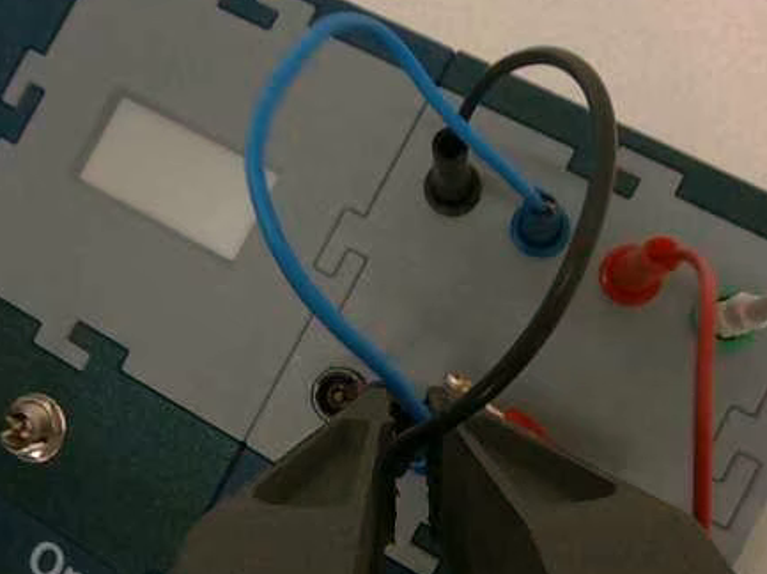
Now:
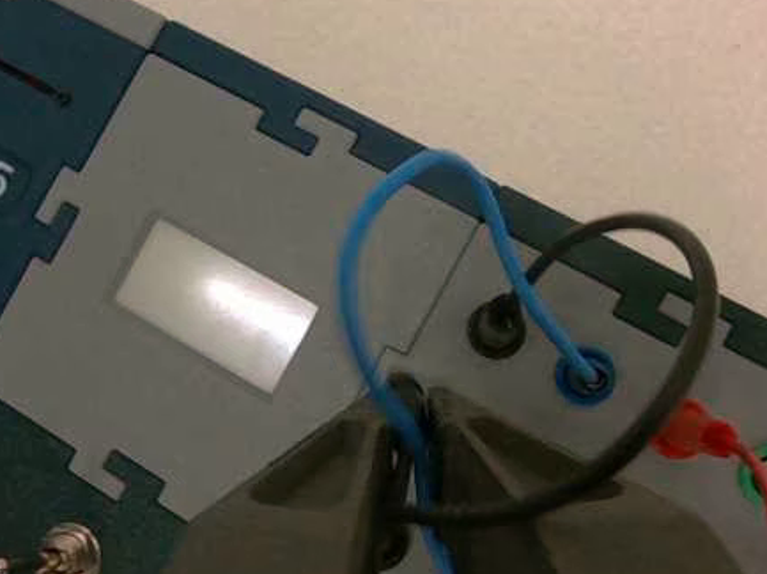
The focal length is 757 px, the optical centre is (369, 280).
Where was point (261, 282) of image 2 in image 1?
[223, 155]
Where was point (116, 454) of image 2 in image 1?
[81, 325]
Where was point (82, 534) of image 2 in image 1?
[47, 403]
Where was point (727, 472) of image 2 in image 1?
[681, 318]
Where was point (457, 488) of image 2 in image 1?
on the gripper
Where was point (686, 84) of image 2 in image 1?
out of view
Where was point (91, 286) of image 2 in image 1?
[56, 163]
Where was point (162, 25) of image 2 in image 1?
out of view
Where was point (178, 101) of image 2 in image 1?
out of view
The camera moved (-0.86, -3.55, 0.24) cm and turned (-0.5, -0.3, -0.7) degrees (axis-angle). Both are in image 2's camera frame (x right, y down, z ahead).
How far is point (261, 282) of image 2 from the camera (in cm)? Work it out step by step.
In image 1: (223, 155)
Lens distortion: small
Without the rotation = (223, 155) rotated by (0.5, 0.3, 0.7) degrees = (228, 147)
Shift in y = 147 - 282 = -135 px
Pixels from centre = 147 - 280 = -133 px
Depth = (focal length · move down - pixels from centre · move ahead) / shift = (757 · (-3.55) - (-133) · 0.24) / (-135) = (-2687.35 - (-31.92)) / (-135) = -2655.43 / (-135) = 19.7 cm
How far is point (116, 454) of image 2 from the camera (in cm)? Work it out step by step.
In image 1: (81, 325)
Lens distortion: small
Without the rotation = (81, 325) rotated by (0.5, 0.3, 0.7) degrees = (85, 315)
Shift in y = 315 - 454 = -139 px
Pixels from centre = 315 - 280 = 35 px
Depth = (focal length · move down - pixels from centre · move ahead) / shift = (757 · (-3.55) - 35 · 0.24) / (-139) = (-2687.35 - 8.4) / (-139) = -2695.75 / (-139) = 19.4 cm
